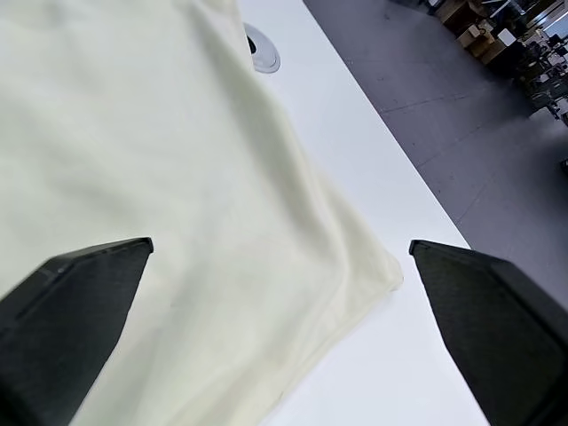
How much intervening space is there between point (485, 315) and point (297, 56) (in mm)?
324

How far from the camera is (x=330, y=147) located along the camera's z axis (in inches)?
10.51

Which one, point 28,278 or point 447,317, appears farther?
point 447,317

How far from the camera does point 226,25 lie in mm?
254

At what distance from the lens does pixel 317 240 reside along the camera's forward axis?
0.706 feet

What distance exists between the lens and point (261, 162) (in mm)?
216

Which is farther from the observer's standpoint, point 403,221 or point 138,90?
point 403,221

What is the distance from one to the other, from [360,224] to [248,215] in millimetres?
109

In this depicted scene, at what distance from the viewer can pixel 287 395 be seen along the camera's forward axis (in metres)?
0.161

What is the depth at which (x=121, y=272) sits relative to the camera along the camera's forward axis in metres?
0.082

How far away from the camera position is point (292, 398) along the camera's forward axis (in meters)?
0.161

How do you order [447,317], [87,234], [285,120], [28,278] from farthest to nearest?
[285,120], [87,234], [447,317], [28,278]

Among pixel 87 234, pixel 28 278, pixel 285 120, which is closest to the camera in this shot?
pixel 28 278

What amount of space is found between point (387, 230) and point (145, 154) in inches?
8.48

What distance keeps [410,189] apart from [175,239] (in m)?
0.268

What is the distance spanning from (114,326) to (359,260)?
7.46 inches

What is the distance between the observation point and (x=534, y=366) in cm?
5.0

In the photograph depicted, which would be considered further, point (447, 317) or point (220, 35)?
point (220, 35)

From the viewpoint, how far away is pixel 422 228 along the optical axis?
0.295 m

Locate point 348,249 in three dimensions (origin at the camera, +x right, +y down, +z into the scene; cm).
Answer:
(5.5, 1.9, 22.9)

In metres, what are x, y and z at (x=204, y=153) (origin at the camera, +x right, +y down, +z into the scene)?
(-0.058, -0.054, 0.196)

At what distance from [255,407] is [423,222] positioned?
0.254 metres

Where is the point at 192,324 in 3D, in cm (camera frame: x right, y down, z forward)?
(-5.1, 5.4, 14.9)
